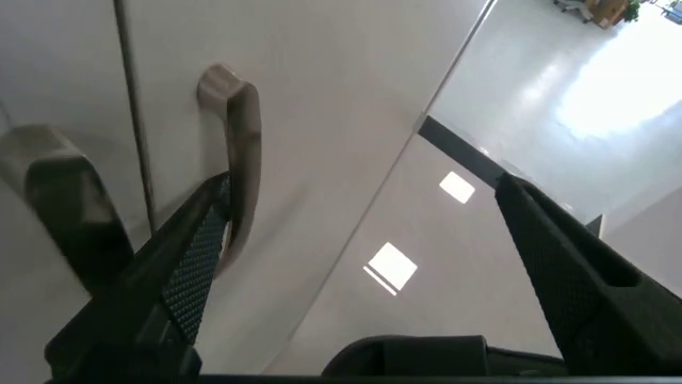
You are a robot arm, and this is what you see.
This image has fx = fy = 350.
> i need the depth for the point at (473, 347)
0.268 m
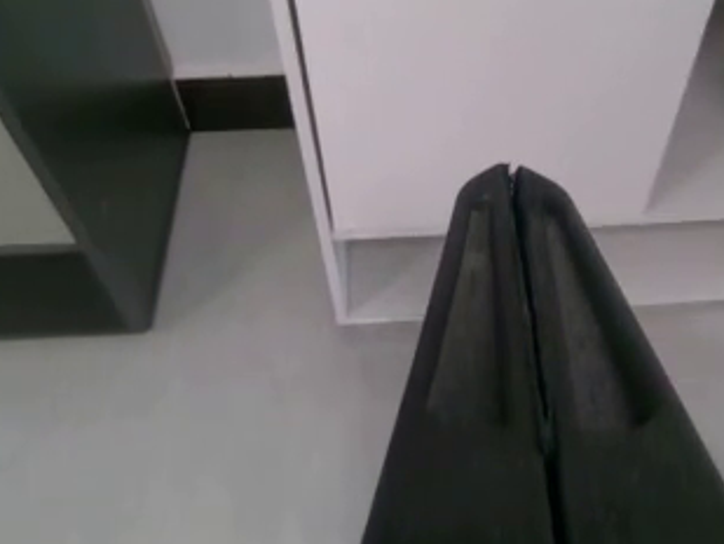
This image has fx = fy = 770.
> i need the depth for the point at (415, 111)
0.432 m
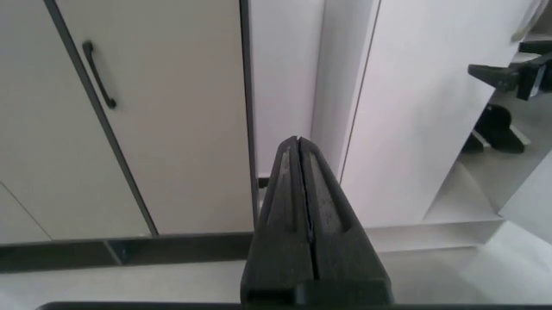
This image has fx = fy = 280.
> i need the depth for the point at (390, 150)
0.491 m
